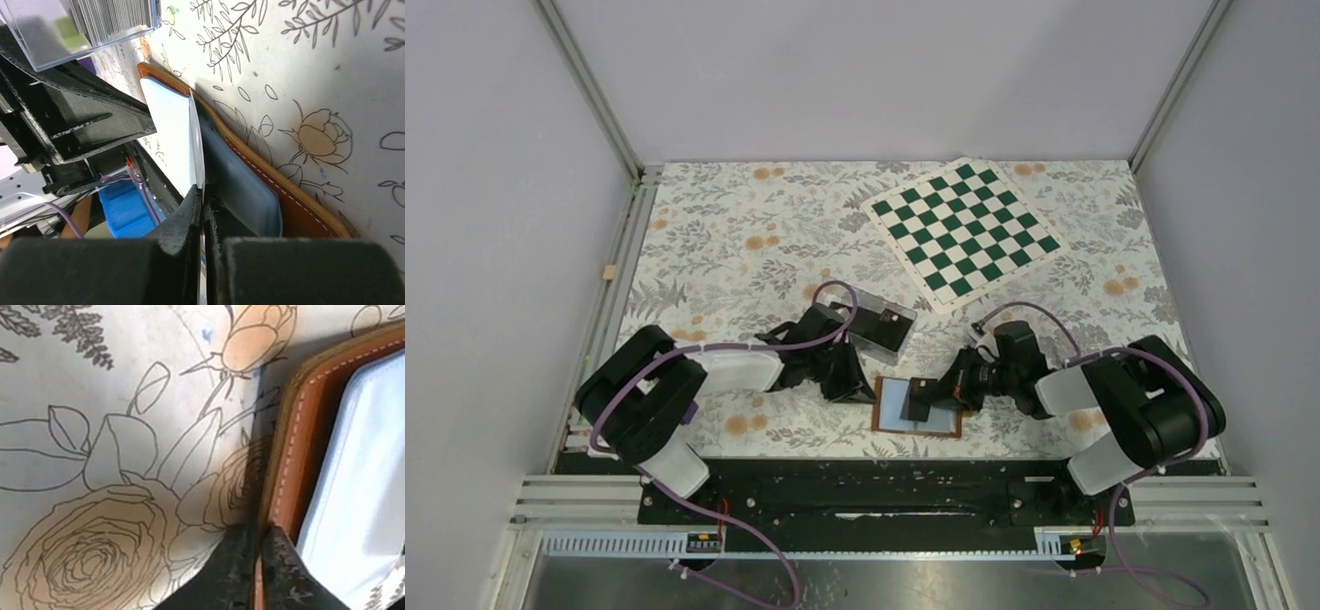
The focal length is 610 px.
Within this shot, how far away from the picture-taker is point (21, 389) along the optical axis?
0.10 metres

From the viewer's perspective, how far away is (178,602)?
0.09 meters

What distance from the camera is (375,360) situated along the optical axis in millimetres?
139

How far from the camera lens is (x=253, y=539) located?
5.12 inches

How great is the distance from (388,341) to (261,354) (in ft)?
0.12

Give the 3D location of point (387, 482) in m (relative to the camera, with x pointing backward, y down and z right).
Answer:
(-0.169, 0.007, 0.053)

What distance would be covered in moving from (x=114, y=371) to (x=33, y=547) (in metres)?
0.04

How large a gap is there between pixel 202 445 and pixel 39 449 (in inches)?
1.41

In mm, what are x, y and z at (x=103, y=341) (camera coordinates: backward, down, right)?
(-99, -18, -16)

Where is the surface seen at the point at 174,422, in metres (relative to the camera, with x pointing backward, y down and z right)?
(-0.119, -0.007, -0.005)

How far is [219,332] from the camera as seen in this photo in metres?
0.11

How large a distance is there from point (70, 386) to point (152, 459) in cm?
2.6

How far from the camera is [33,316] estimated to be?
0.09 m

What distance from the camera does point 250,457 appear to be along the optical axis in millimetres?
139

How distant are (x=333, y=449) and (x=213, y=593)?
0.199 feet

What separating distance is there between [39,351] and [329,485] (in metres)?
0.08

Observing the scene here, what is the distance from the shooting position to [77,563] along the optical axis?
0.410 feet

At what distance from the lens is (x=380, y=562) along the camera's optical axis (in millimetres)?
197
